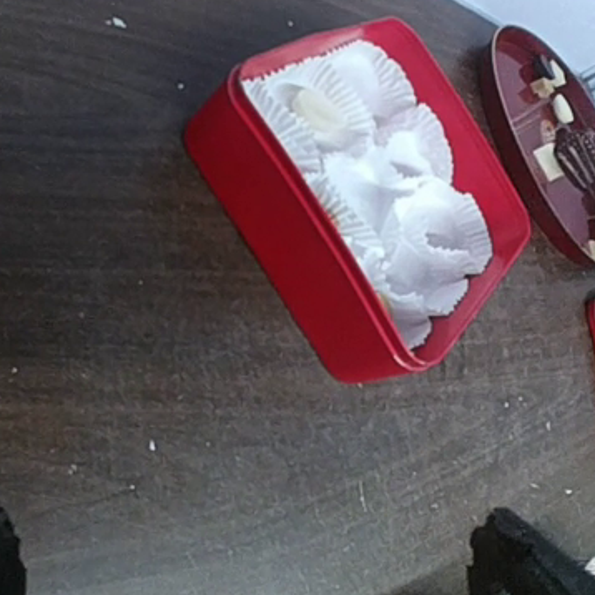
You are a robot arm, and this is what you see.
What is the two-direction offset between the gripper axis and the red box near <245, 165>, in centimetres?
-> 0.2 centimeters to the left, 1.5 centimeters up
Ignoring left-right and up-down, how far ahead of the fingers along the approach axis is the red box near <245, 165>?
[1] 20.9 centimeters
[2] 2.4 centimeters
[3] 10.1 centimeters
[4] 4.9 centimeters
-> 1
